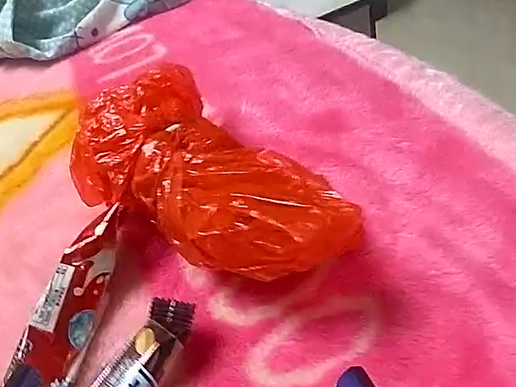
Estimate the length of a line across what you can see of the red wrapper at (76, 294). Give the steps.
Actual size ≈ 2.3 cm
Edges: (49, 282), (103, 307)
Apparent size = √((103 − 49)² + (307 − 282)²) = 60 px
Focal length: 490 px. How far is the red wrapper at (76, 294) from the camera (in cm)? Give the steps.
Distance = focal length × actual size / apparent size = 490 × 2.3 / 60 = 18.8 cm
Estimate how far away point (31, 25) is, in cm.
37.0
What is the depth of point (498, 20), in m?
1.277
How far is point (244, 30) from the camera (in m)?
0.319
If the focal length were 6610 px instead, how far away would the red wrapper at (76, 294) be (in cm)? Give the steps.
Distance = focal length × actual size / apparent size = 6610 × 2.3 / 60 = 253.4 cm
